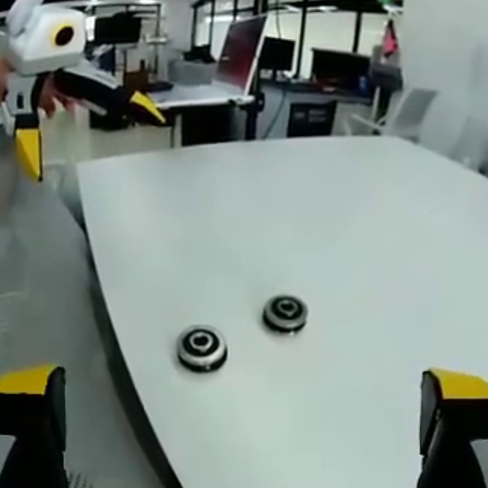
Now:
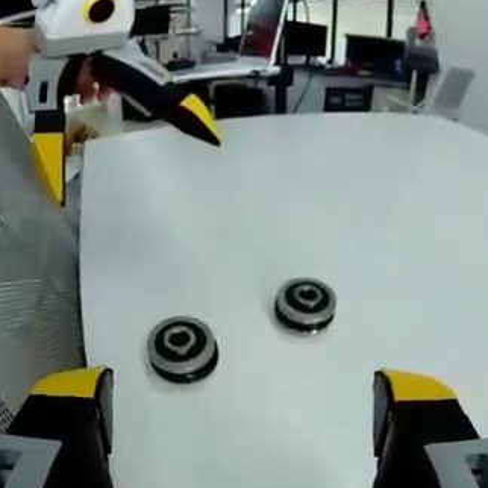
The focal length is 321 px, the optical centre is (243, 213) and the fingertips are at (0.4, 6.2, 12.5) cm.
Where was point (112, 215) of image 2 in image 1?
[112, 234]
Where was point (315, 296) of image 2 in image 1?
[293, 308]
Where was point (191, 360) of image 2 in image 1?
[209, 356]
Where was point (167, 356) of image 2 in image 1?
[192, 352]
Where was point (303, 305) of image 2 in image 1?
[284, 314]
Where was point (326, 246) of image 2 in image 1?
[298, 266]
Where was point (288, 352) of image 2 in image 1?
[278, 351]
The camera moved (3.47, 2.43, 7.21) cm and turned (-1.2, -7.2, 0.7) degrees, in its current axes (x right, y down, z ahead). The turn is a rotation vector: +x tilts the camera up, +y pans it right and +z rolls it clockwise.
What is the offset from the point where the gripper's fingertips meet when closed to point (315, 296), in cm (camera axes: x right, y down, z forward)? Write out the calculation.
Match in image 1: (293, 308)
Lens distortion: small
Without the rotation = (293, 308) rotated by (1.2, 7.2, -0.7) degrees = (336, 302)
Disparity in x = 336 − 315 = 21 px
Pixels from centre = 336 − 243 = 93 px
Depth = (focal length × move right − pixels from centre × move ahead) / disparity = (321 × 3.47 − 93 × 7.21) / 21 = (1113.87 − 670.53) / 21 = 443.34 / 21 = 21.1 cm
Right of the camera ≈ 4.9 cm
Down from the camera ≈ 5.7 cm
Offset = (right, down, depth) − fingertips = (4.9, 5.7, 21.1) − (0.4, 6.2, 12.5) = (4.5, -0.5, 8.6) cm
Is that point where the fingertips would close? no
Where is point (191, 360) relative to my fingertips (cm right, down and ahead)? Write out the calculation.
Match in image 1: (209, 356)
Lens distortion: significant, but it mostly cancels in the depth
Without the rotation = (209, 356) rotated by (1.2, 7.2, -0.7) degrees = (251, 347)
Disparity in x = 251 − 191 = 60 px
Pixels from centre = 251 − 243 = 8 px
Depth = (focal length × move right − pixels from centre × move ahead) / disparity = (321 × 3.47 − 8 × 7.21) / 60 = (1113.87 − 57.68) / 60 = 1056.19 / 60 = 17.6 cm
Right of the camera ≈ -3.1 cm
Down from the camera ≈ 8.7 cm
Offset = (right, down, depth) − fingertips = (-3.1, 8.7, 17.6) − (0.4, 6.2, 12.5) = (-3.5, 2.5, 5.1) cm
Is that point where the fingertips would close? no
